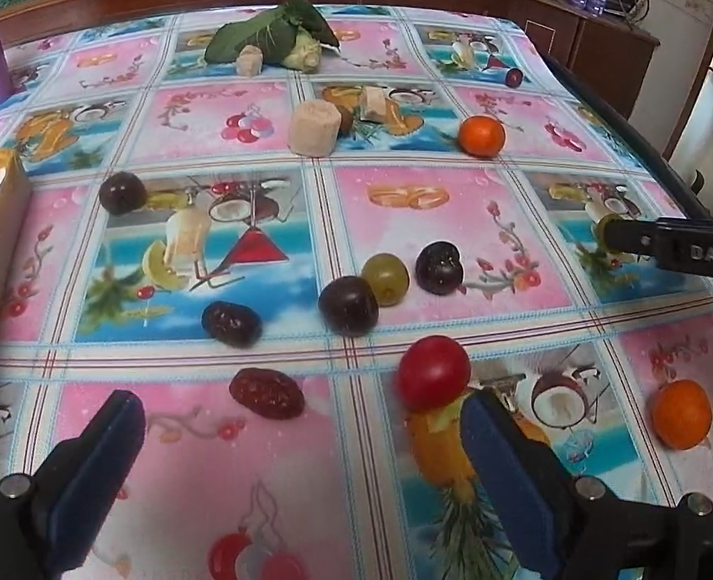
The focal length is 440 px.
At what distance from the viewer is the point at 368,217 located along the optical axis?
0.254m

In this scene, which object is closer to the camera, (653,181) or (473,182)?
(473,182)

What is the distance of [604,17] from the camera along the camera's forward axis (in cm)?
106.9

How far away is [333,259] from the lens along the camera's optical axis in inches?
9.07

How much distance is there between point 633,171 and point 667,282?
5.72 inches

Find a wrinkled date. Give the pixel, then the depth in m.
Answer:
[267, 394], 0.162 m

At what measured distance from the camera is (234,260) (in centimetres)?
22.3

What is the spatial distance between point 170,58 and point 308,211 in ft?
1.003

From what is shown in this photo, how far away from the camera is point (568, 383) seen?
0.644ft

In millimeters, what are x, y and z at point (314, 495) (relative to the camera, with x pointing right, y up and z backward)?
(-14, -77, -152)

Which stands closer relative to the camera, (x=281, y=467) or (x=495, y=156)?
(x=281, y=467)

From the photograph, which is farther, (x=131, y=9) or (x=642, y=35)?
(x=642, y=35)

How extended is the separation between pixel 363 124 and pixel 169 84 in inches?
7.64

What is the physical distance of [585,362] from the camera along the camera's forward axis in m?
0.205

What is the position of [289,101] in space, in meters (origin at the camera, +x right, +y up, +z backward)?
(-0.054, 0.158, -0.342)

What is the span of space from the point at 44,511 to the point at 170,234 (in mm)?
195

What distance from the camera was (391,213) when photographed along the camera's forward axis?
26.0 centimetres

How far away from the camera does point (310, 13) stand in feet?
1.181

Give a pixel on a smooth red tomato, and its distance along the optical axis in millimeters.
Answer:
(432, 372), 167 millimeters
